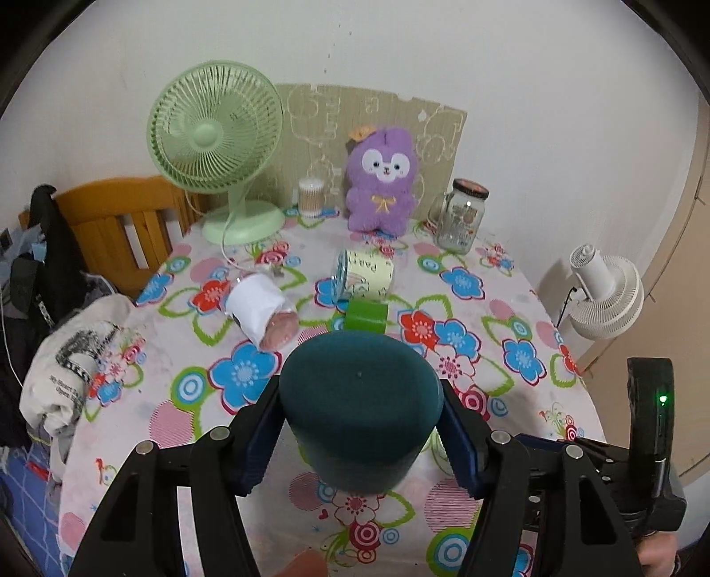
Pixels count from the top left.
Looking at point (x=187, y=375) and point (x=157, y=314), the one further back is point (x=157, y=314).
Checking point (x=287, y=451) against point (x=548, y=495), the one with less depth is point (x=548, y=495).
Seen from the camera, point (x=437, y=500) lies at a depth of 20.5 centimetres.
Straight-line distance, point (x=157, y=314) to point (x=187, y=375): 12.9 centimetres.
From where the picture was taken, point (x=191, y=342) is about 29.7 centimetres away.
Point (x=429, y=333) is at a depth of 35.9 centimetres.
